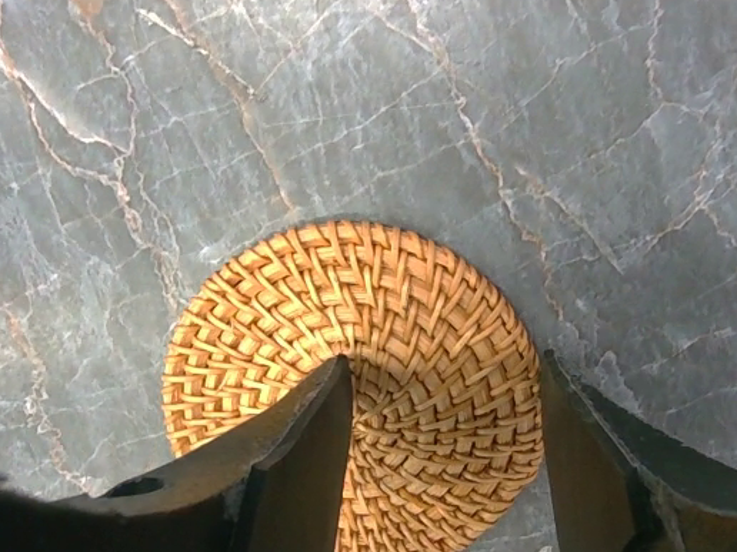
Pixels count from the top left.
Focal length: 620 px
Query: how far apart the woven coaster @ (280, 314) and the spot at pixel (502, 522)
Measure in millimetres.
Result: Close to 82 millimeters.
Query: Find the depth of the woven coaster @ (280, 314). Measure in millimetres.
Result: Roughly 158 millimeters from the viewpoint.
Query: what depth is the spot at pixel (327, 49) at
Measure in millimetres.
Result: Looks like 147 millimeters.
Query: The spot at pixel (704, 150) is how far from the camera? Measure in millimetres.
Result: I'd say 134 millimeters.
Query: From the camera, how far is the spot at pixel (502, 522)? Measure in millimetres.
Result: Estimated at 163 millimeters.
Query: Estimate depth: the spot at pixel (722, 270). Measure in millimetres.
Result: Somewhere near 138 millimeters.
